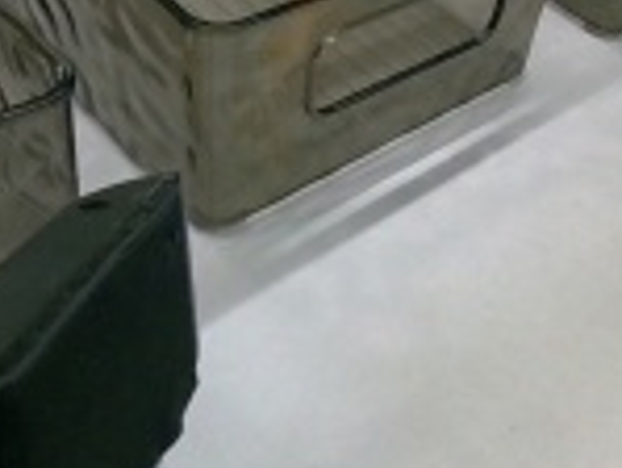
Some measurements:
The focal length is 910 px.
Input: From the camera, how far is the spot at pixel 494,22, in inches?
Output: 12.0
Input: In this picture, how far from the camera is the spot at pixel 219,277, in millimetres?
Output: 272
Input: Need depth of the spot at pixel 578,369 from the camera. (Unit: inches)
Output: 10.0
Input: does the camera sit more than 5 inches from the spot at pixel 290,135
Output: Yes.
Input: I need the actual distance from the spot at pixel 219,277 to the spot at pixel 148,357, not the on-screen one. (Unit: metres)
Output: 0.179
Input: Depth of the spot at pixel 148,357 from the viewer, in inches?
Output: 3.7
